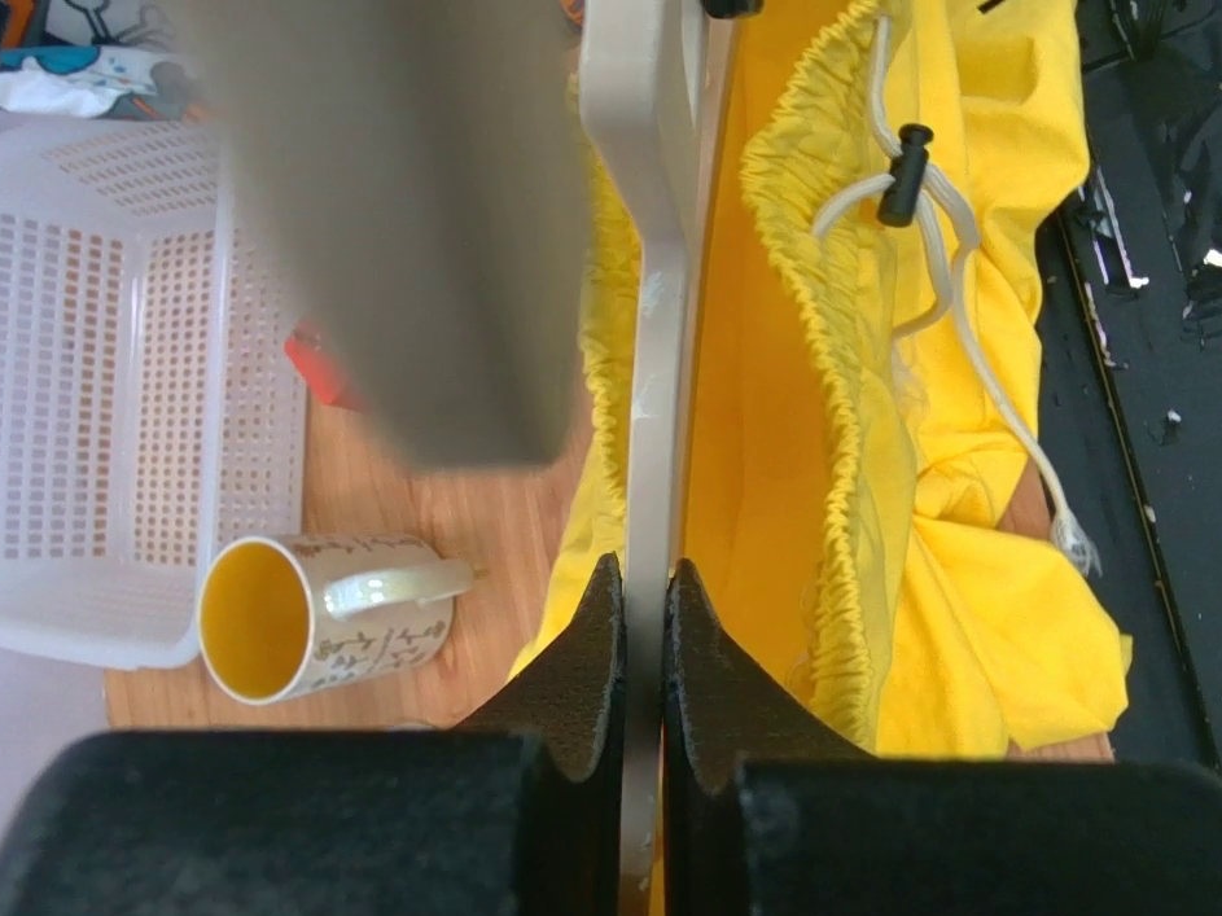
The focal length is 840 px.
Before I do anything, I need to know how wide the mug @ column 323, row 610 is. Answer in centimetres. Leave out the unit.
8.0
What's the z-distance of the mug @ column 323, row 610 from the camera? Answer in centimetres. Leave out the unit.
42.7
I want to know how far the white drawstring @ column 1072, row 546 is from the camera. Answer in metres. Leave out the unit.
0.381
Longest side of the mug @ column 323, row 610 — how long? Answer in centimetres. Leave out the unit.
13.8
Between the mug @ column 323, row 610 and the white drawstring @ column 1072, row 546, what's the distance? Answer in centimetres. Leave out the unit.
36.3
